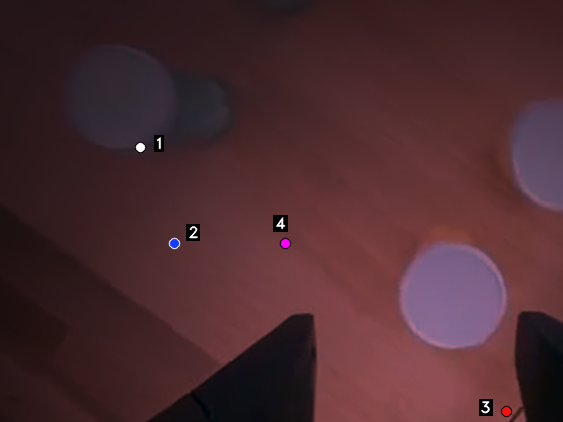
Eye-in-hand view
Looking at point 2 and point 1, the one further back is point 2.
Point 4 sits 21.9 centimetres from the camera.
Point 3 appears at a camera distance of 20.6 centimetres.
